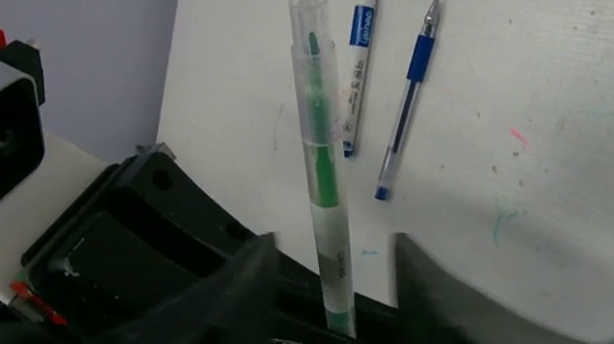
How far is the white marker in front of your fingers, counting only the direction they point? Report lengths in cm. -> ~22.6 centimetres.
Lateral shift needed to align the end effector with the green pen at [312, 49]? Report lengths in cm. -> 0.4 centimetres to the left.
Estimate the distance from the camera to the green pen at [312, 49]. Report lengths in cm. -> ~11.2 centimetres.
how far do I still have to push forward to be even with the slim blue-ink pen at [422, 51]
Report lengths in cm. -> ~17.4 centimetres.
quick check: the slim blue-ink pen at [422, 51] left or right of the tool tip -> Right.
To grab the white marker, do I steer left or right? -> Right.
